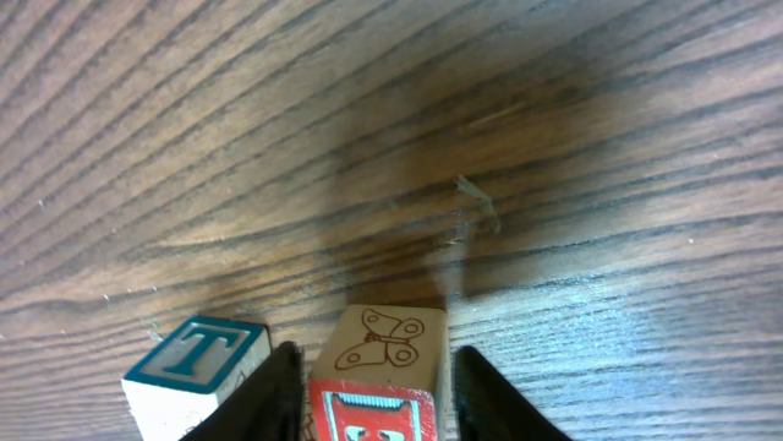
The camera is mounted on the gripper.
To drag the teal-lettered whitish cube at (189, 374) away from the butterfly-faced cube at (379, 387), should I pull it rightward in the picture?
no
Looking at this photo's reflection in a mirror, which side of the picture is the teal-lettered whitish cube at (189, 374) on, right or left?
right
